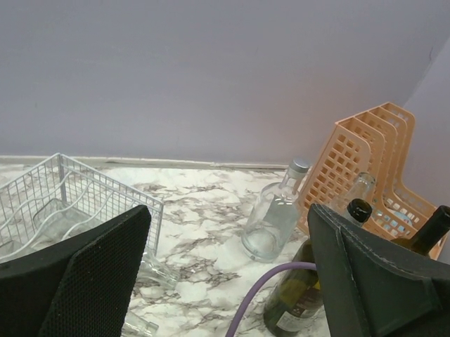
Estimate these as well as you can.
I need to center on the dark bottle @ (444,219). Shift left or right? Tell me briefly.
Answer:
Right, that's it.
